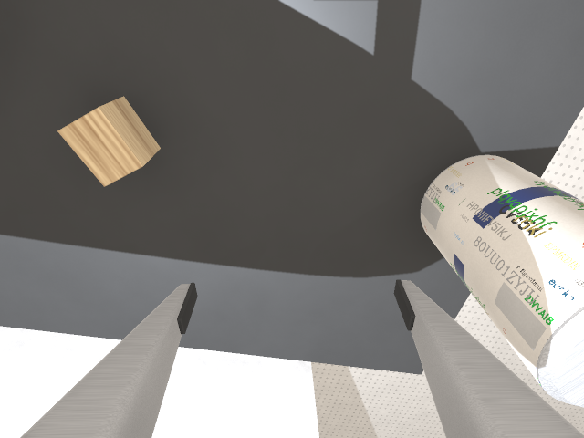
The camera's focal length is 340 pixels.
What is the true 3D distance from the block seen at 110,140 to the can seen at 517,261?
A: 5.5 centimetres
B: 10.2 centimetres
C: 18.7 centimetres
C: 18.7 centimetres
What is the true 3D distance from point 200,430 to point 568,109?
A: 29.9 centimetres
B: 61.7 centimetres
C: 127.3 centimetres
B: 61.7 centimetres
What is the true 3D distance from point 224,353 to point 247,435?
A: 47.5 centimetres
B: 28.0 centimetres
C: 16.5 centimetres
C: 16.5 centimetres
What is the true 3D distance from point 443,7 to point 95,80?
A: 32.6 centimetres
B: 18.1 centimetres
B: 18.1 centimetres
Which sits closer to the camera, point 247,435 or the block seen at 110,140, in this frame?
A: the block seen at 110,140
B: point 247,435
A: the block seen at 110,140
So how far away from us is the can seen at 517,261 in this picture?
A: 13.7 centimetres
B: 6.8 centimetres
A: 13.7 centimetres
